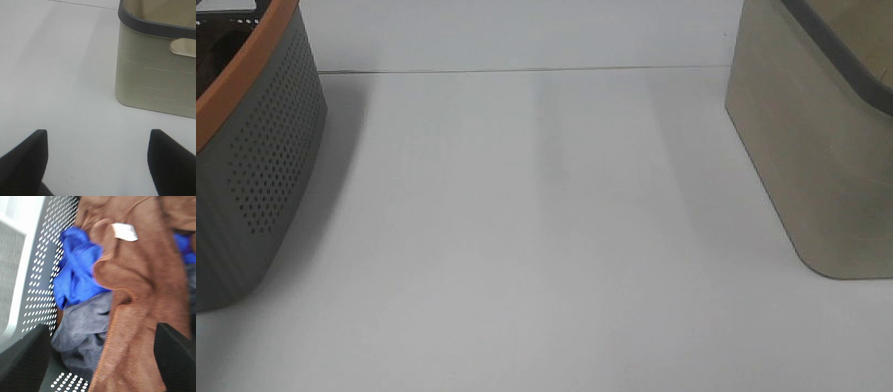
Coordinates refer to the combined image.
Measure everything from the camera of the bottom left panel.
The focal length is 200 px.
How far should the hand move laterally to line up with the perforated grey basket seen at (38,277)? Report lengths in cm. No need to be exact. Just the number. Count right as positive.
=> -9
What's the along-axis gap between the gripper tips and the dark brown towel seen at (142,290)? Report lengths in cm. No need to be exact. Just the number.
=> 14
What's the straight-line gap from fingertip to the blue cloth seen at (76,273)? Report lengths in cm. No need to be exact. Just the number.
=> 20
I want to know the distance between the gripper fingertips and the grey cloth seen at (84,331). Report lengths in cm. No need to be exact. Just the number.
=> 17
